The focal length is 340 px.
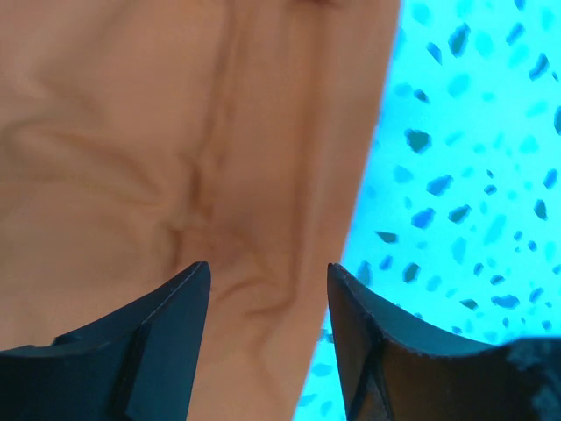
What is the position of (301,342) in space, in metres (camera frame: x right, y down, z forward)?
(0.010, 0.090, 0.238)

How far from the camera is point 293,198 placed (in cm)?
21.1

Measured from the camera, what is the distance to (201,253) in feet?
0.673

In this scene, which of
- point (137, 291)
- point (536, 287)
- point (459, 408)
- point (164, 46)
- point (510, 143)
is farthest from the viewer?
point (536, 287)

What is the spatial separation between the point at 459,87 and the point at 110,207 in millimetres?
234

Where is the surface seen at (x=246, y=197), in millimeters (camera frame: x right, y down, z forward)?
(-24, -9, 204)

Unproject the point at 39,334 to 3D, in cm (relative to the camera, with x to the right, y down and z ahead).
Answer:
(-14.1, 6.9, 19.3)

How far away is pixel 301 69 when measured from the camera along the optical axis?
0.644ft

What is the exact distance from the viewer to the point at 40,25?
6.24 inches

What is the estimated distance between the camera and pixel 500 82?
0.779 ft

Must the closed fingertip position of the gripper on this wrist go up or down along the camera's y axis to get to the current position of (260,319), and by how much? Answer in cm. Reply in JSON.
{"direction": "down", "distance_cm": 4.5}

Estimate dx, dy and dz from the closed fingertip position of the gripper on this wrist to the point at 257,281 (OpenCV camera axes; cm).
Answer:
(-1.0, 1.9, 6.9)

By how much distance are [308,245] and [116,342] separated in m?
0.159

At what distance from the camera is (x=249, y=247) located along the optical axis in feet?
0.689

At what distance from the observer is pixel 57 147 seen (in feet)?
0.569

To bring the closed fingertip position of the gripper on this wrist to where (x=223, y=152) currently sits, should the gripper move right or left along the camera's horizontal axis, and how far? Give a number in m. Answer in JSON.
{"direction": "left", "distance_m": 0.027}

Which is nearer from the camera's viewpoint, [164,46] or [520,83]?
[164,46]

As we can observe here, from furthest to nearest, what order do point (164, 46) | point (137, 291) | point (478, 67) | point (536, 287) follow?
point (536, 287) → point (478, 67) → point (137, 291) → point (164, 46)

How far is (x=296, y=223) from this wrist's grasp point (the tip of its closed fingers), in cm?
6.9

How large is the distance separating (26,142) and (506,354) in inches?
8.26

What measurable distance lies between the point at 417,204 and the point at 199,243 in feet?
0.499

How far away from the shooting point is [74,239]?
18.6 cm

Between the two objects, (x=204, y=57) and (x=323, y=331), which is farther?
(x=323, y=331)

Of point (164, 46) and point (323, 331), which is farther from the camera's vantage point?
point (323, 331)

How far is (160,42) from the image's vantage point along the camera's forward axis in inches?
6.86
